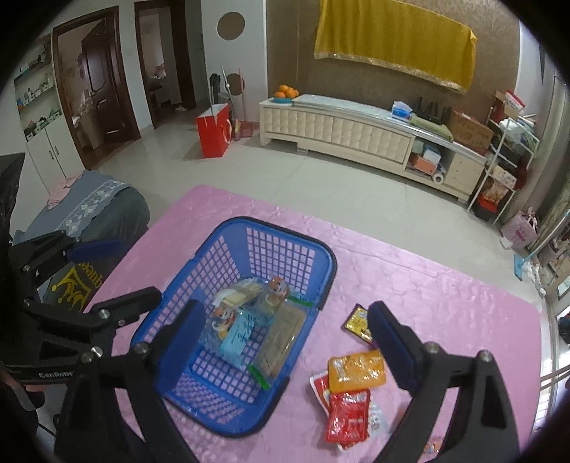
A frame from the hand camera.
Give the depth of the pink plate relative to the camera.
I don't see a pink plate.
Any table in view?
Yep.
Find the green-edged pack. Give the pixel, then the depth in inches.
x=281, y=342, 10.4in
